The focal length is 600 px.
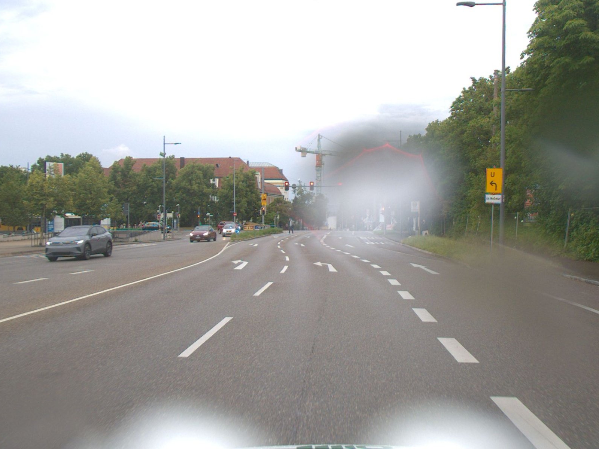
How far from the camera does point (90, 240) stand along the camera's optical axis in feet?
96.7

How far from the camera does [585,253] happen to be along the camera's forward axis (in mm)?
23163

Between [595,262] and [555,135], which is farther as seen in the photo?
[555,135]

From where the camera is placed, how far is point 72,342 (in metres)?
7.76

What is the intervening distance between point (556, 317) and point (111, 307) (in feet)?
26.1

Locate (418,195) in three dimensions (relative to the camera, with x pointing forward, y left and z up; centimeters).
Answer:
(6211, -1229, 290)

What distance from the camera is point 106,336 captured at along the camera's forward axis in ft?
27.1

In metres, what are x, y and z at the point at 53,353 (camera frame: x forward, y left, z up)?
(7.22, 2.90, -1.46)

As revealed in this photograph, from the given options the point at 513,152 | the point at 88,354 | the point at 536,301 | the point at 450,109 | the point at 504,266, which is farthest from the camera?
the point at 450,109

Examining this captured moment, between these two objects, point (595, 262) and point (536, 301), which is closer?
point (536, 301)

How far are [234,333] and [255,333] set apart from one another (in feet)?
1.16

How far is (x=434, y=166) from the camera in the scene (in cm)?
5467

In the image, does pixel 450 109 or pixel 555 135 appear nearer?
pixel 555 135

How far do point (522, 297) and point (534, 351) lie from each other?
6497 millimetres

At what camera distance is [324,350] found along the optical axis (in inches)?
299

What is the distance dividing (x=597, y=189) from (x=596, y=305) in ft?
46.8

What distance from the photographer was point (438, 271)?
20.4 metres

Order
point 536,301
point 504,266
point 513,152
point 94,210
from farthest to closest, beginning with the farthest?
1. point 94,210
2. point 513,152
3. point 504,266
4. point 536,301

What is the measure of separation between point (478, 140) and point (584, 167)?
24.5m

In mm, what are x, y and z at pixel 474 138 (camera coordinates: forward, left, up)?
(47037, -13703, 6435)

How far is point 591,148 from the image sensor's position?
74.1ft

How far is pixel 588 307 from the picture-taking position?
11.7 meters

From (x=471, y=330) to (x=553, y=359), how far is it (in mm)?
2078
